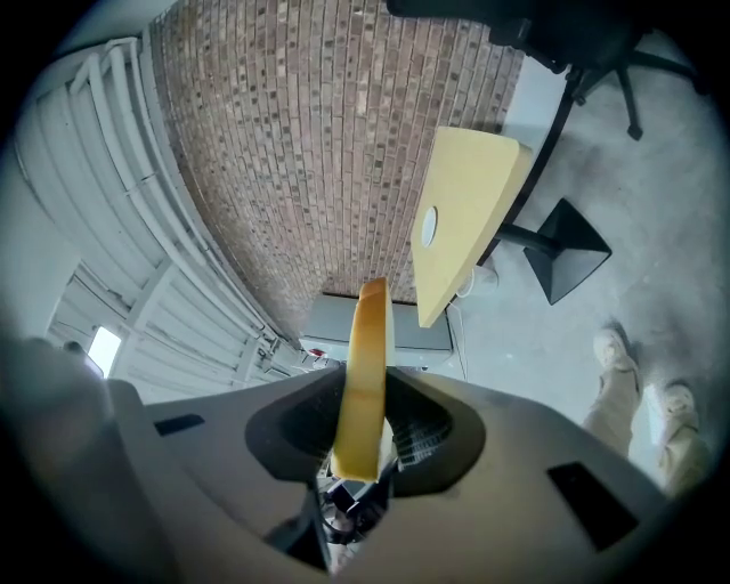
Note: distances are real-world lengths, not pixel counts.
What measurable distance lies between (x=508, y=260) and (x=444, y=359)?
1.228m

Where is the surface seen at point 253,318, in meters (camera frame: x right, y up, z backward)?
(-1.706, -0.470, -2.342)

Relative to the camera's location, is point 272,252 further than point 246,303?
No

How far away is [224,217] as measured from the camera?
1.241 metres

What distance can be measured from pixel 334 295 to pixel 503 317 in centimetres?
171.0

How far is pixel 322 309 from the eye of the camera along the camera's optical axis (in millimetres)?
1849

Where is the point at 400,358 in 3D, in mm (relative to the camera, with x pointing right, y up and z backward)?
(377, -755, -1743)

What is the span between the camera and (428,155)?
2.626 ft

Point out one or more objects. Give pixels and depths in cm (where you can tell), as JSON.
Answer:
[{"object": "table", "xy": [462, 218], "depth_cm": 39.4}, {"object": "plate", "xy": [428, 227], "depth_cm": 64.4}, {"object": "bread slice", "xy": [363, 378]}]

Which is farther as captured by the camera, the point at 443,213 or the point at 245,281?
the point at 245,281

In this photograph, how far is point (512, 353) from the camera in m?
0.885

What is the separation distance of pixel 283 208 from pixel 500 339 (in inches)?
73.53

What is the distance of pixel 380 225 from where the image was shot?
122.6cm

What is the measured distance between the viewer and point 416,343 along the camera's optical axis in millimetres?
1657

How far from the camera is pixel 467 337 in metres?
1.442

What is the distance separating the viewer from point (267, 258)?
163.6cm

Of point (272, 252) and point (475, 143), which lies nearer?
point (475, 143)

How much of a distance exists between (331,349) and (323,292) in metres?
0.692
